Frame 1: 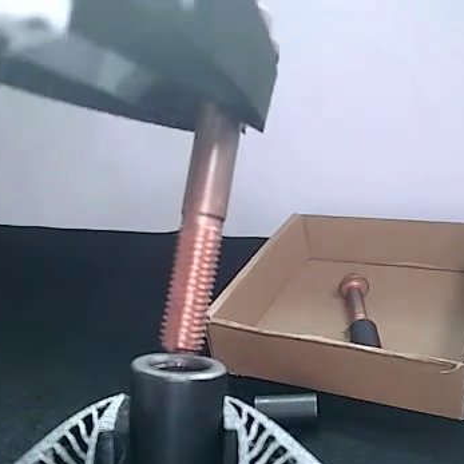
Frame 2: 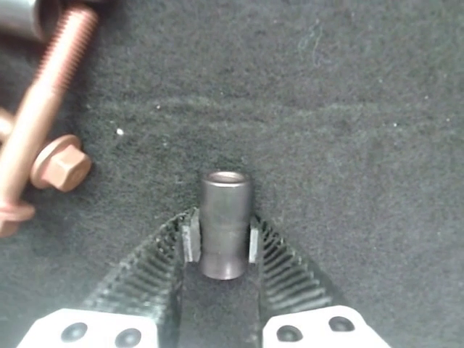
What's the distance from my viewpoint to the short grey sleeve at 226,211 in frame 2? 10.7 centimetres
